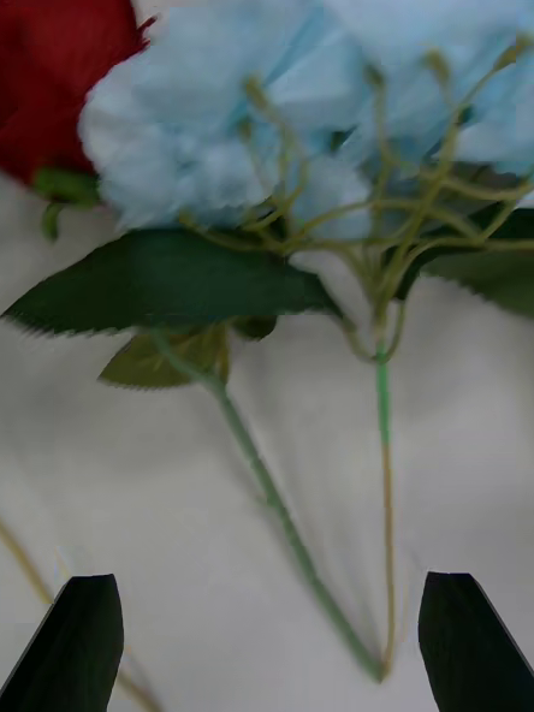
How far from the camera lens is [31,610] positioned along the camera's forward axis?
0.22 meters

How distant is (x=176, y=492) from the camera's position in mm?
217

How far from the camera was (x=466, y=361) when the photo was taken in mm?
209

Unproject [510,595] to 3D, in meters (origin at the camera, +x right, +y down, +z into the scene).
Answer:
(0.113, 0.112, 0.220)

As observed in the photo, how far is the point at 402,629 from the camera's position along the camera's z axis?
0.729ft

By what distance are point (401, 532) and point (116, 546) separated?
133 mm

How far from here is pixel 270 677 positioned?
225 mm

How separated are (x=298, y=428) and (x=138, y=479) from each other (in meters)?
0.08

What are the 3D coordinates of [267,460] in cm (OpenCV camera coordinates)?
(0.0, 4.7, 21.5)

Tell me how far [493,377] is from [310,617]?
0.458 ft

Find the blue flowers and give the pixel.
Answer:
(339,126)

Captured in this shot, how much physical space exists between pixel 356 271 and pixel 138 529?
0.504ft

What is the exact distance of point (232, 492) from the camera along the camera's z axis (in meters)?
0.22

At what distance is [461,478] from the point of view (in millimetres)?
214

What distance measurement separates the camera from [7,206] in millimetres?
204
